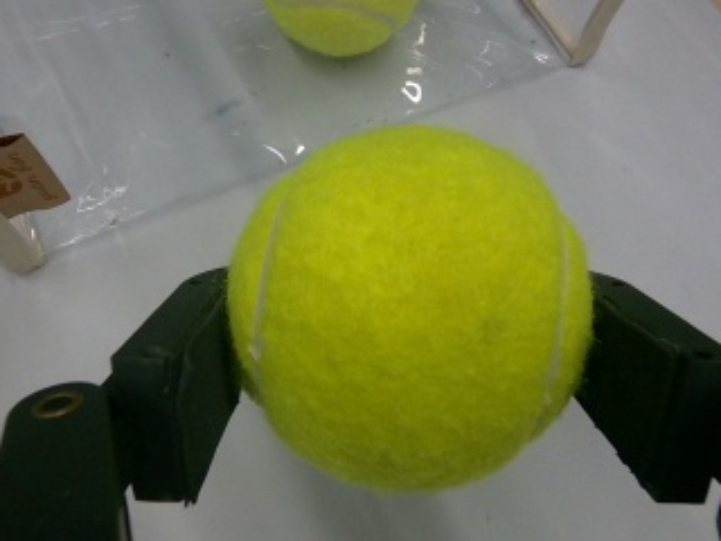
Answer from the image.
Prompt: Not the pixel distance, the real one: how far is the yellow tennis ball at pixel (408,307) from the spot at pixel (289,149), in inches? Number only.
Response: 5.6

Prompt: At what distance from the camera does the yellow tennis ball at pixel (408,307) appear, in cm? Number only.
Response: 6.5

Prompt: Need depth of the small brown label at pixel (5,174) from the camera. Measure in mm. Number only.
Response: 128

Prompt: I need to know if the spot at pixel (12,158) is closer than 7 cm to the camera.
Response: no

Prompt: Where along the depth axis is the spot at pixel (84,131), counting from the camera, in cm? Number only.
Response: 18.7

